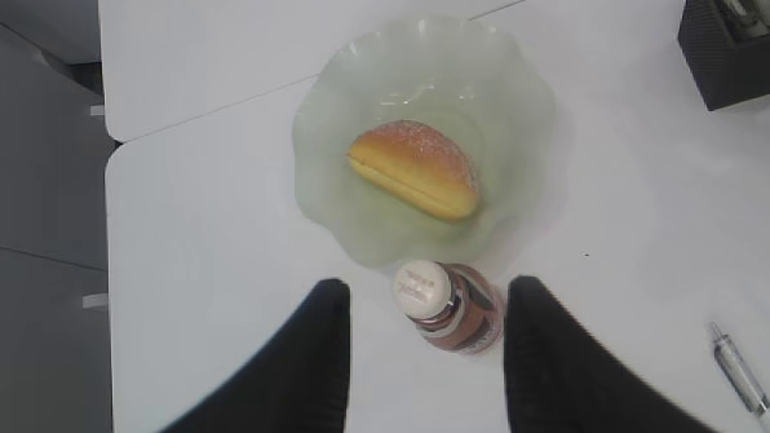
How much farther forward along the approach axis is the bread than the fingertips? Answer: 353 millimeters
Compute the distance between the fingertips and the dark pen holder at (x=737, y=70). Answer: 397 millimeters
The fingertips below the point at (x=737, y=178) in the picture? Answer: yes
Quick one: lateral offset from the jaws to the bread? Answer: 7 millimeters to the left
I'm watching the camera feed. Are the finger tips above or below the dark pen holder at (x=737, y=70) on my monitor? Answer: below
